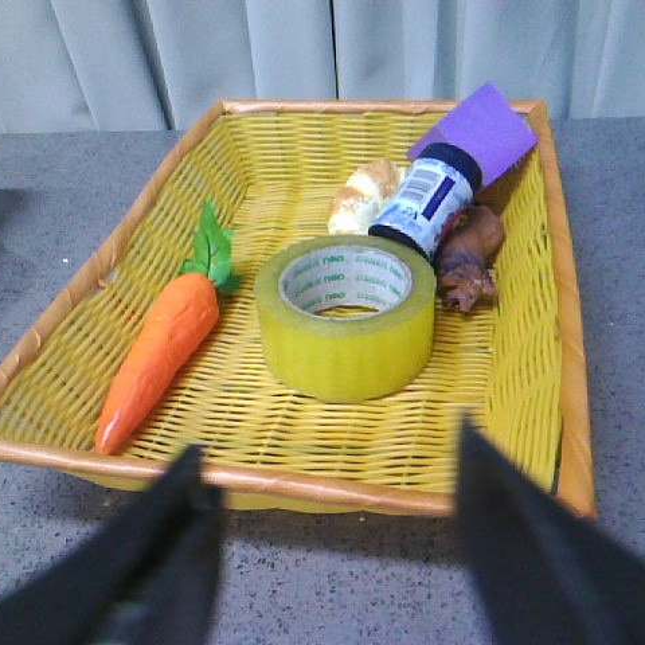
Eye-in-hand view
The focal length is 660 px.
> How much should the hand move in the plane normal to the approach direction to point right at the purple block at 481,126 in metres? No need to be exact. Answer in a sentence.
You'd go 0.11 m right and 0.02 m up.
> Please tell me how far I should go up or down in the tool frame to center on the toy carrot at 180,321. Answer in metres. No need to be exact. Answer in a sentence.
Shift 0.08 m down.
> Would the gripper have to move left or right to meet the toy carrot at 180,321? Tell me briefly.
Confirmed: left.
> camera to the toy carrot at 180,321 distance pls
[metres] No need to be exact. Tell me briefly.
Estimated at 0.41 m.
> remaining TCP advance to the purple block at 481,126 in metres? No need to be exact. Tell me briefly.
0.40 m along the approach axis.
